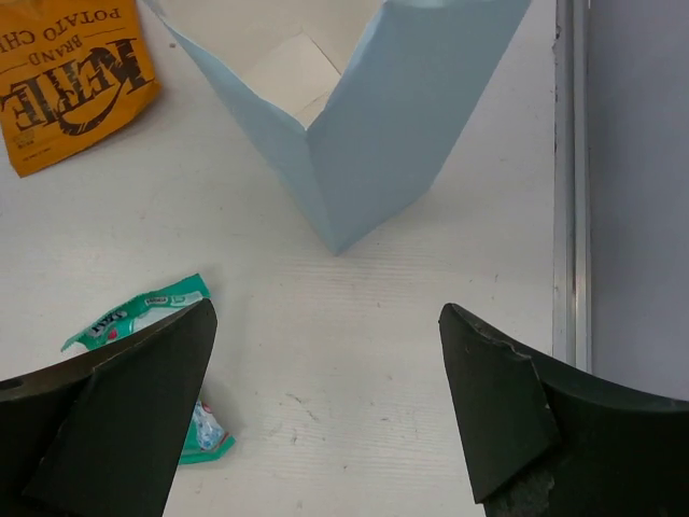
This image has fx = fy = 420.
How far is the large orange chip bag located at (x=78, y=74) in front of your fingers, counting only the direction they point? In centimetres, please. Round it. approximately 31 cm
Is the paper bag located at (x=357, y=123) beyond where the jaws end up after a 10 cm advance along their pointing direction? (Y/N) N
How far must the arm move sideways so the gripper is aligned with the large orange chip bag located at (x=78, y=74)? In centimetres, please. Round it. left: 25 cm
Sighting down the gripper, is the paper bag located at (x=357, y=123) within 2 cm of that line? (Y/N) N
